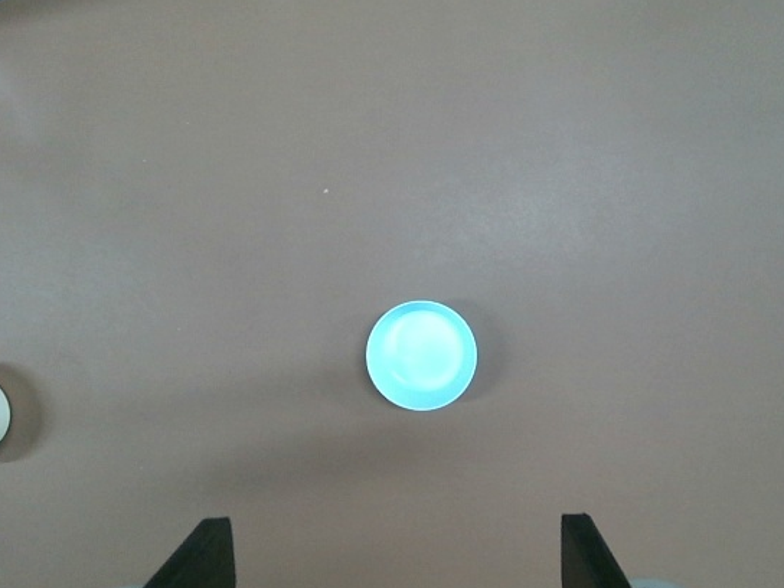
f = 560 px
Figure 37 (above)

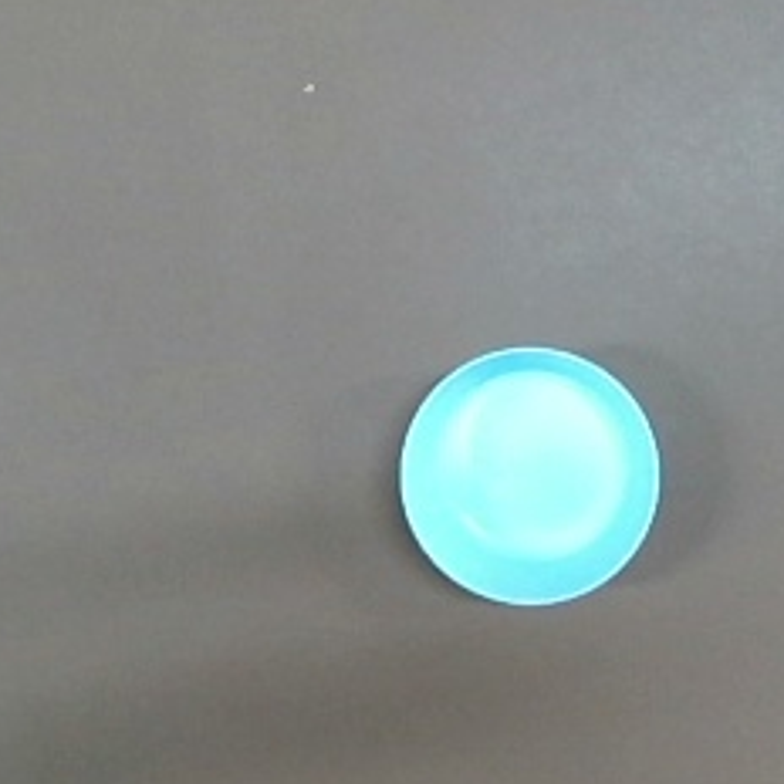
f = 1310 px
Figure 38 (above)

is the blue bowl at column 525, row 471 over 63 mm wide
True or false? true
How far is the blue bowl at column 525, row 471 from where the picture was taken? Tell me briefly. 644 mm, roughly.
